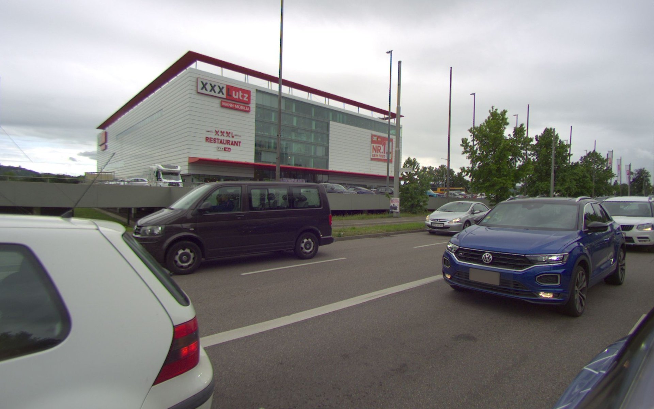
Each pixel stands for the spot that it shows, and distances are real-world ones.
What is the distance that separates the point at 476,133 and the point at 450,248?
3371 centimetres

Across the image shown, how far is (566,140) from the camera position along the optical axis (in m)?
43.0

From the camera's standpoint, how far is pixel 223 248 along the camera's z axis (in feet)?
24.3

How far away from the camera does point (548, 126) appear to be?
45.0 meters

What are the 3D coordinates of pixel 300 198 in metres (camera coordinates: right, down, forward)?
(-0.58, -0.05, 9.09)

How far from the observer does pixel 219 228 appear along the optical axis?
7.31m

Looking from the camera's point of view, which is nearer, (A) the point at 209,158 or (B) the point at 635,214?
(B) the point at 635,214

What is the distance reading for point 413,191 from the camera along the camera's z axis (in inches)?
954

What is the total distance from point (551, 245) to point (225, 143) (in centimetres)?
7658

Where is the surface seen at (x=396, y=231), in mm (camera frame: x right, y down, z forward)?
(3146, 1279, 14452)

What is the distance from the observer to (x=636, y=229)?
964 cm

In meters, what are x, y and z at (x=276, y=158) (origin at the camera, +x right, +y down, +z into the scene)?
(-2.27, -1.97, 16.63)

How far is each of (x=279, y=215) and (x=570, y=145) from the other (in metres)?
47.3

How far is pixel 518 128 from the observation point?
3305cm

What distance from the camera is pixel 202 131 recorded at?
237 ft

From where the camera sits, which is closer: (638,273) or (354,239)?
(638,273)

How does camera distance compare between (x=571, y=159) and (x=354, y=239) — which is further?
(x=571, y=159)

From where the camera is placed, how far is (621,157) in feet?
262

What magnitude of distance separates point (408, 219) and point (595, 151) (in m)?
61.6

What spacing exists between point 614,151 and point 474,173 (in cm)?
5612

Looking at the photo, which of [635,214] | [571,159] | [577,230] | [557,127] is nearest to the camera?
[577,230]

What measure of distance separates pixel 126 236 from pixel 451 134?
2770cm

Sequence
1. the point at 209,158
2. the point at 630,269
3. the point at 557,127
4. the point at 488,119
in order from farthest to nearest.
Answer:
the point at 209,158 → the point at 557,127 → the point at 488,119 → the point at 630,269
